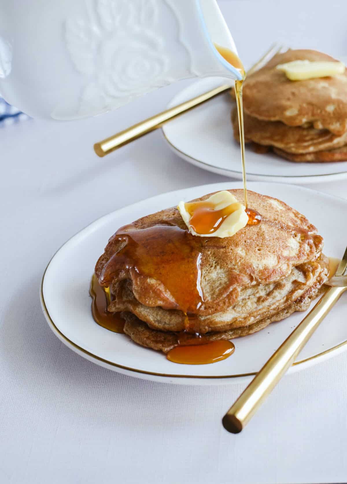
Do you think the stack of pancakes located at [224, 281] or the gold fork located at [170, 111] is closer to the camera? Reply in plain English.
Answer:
From the camera's viewpoint, the closer of the stack of pancakes located at [224, 281] and the gold fork located at [170, 111] is the stack of pancakes.
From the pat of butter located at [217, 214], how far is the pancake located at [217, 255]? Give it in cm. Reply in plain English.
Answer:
distance from the pat of butter located at [217, 214] to the pancake located at [217, 255] is roughly 2.3 centimetres
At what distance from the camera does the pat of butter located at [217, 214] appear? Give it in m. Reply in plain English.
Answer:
Relative to the camera, the pat of butter located at [217, 214] sits at a depth of 0.415 metres.
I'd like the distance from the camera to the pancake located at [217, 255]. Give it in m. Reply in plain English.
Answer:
The range from the camera to the pancake located at [217, 255] is 0.405 metres.
